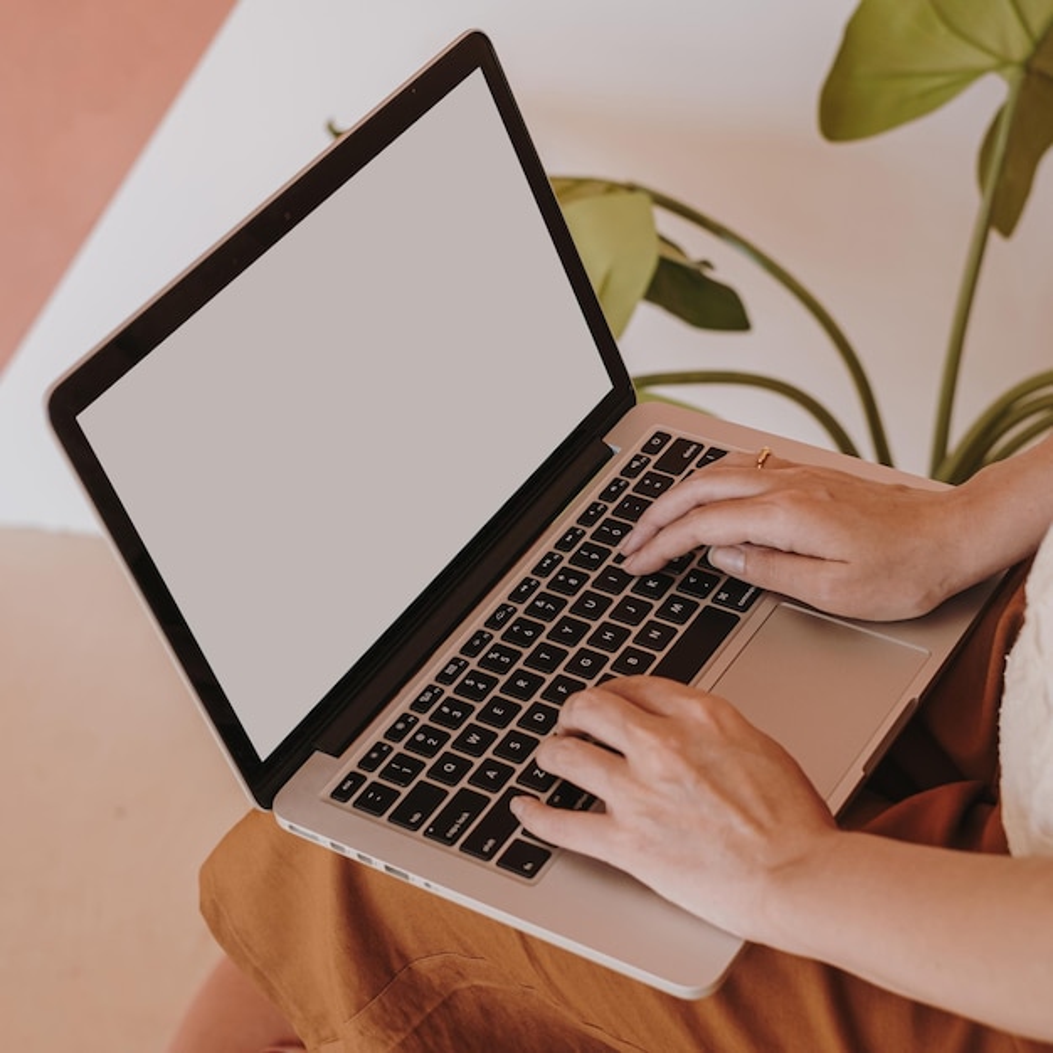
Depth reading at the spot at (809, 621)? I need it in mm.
1087 mm
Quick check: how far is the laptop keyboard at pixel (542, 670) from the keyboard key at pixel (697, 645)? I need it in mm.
74 mm
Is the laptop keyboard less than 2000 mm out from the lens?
Yes
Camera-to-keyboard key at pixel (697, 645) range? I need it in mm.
1082 mm
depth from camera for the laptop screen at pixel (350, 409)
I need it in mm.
1068 mm
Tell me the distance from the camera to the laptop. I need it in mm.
1115 mm
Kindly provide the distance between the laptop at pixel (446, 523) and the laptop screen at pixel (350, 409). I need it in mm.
82 mm
